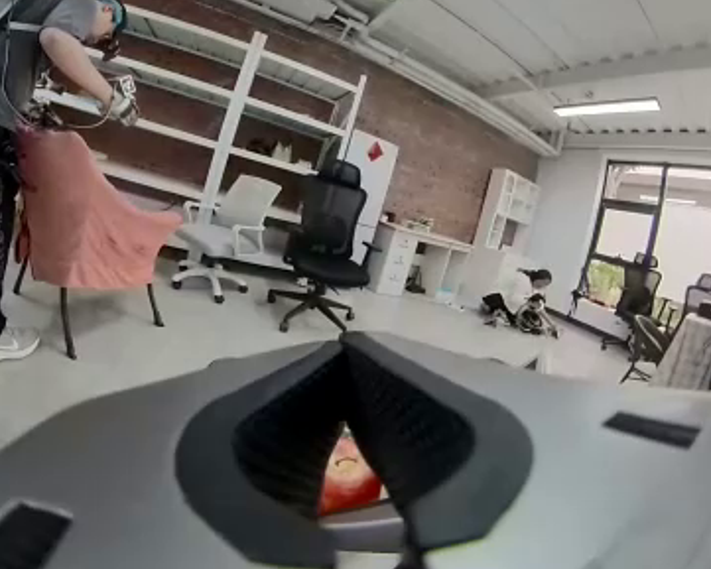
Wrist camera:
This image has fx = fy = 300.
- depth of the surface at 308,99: 2466 mm
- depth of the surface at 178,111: 1993 mm
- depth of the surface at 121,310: 1229 mm
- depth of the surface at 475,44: 2261 mm
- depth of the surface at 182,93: 1914 mm
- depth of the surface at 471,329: 2810 mm
